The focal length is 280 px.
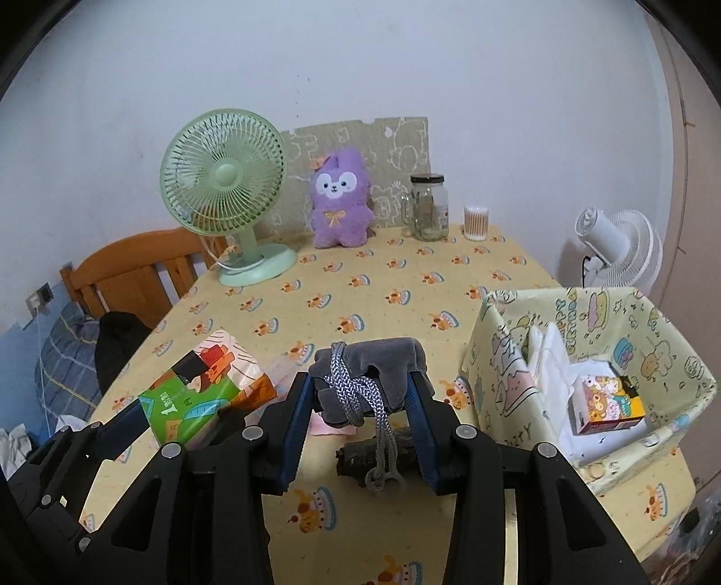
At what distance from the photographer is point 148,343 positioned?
0.37 metres

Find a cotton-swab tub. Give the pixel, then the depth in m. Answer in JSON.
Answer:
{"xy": [476, 222], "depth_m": 0.539}

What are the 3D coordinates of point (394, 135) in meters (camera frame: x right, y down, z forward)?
(0.083, -0.409, 0.553)

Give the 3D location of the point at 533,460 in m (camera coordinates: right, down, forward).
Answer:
(0.051, 0.044, 0.060)

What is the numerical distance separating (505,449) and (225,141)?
0.47 meters

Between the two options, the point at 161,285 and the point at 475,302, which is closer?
the point at 475,302

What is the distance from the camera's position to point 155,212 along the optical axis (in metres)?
0.63

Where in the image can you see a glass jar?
(428, 207)

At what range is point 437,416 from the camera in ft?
0.28

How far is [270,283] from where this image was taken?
1.605 feet

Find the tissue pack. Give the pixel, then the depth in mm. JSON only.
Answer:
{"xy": [203, 386], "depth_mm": 122}

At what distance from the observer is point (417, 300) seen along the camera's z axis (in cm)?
38.6

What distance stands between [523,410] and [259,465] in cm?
12.5

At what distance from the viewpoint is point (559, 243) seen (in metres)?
0.67

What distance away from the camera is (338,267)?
0.51 metres

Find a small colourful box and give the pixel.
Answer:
(605, 405)

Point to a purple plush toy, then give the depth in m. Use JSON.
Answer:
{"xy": [340, 202], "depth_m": 0.547}

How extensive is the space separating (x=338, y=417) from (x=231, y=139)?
0.43 meters

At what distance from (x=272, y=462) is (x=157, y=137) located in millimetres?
879

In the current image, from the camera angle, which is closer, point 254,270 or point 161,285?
point 254,270

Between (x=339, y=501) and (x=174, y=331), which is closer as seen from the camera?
(x=339, y=501)

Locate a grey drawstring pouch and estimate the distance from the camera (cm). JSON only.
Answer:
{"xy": [383, 365], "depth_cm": 11.1}

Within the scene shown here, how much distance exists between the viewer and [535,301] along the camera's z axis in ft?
0.63
